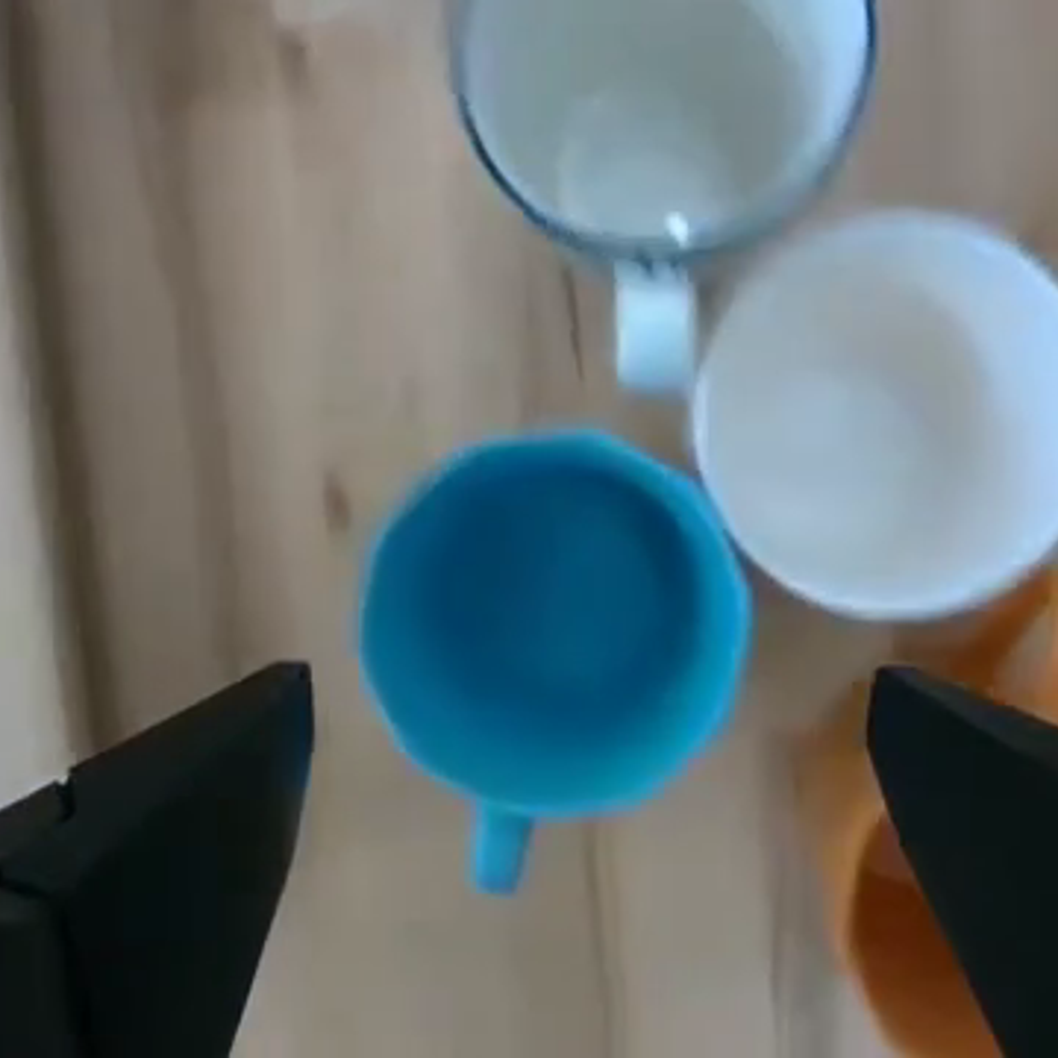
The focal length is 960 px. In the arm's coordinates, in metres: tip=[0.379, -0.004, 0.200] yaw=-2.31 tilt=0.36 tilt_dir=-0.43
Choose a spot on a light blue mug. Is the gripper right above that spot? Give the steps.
Light blue mug: pixel (553, 618)
Where the gripper would land: (613, 595)
Error right in the image ~ -0.018 m
Error up in the image ~ -0.007 m
Image right, in the arm's axes = (cos(yaw), sin(yaw)) = (cos(-2.31), sin(-2.31)) = (-0.674, -0.739)
Image up, in the arm's axes = (-sin(yaw), cos(yaw)) = (0.739, -0.674)
Move = error right * image right + error up * image up = -0.018 * (-0.674, -0.739) + (-0.007) * (0.739, -0.674) = (0.007, 0.018) m
Goal = tip + move = (0.379, -0.004) + (0.007, 0.018) = (0.386, 0.014) m
Length of the move = sqrt(0.007**2 + 0.018**2) = 0.019 m
Lined up (within 0.02 m)? 0.019 < 0.02, so yes
